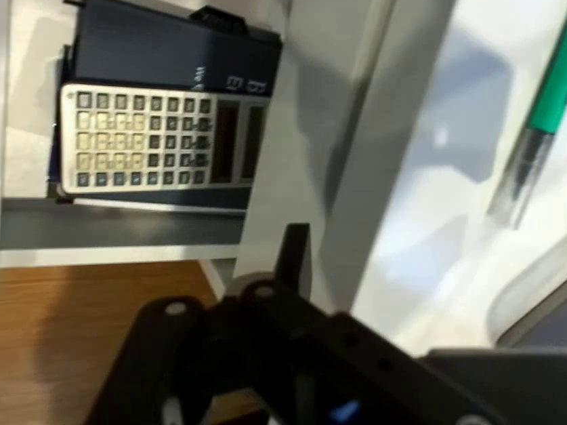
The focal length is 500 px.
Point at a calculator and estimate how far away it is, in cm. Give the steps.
Position in the image: (149, 139)
Opposite edges: (157, 190), (164, 90)
Apparent span = sqrt((164 - 157)^2 + (190 - 90)^2) = 100 px
True span: about 7.0 cm
Depth = focal length * true span / apparent span = 500 * 7.0 / 100 = 35.0 cm
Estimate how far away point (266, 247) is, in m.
0.29
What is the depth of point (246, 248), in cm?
32.5
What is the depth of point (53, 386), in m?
0.94
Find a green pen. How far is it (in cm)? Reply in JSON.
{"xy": [532, 149], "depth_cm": 19.3}
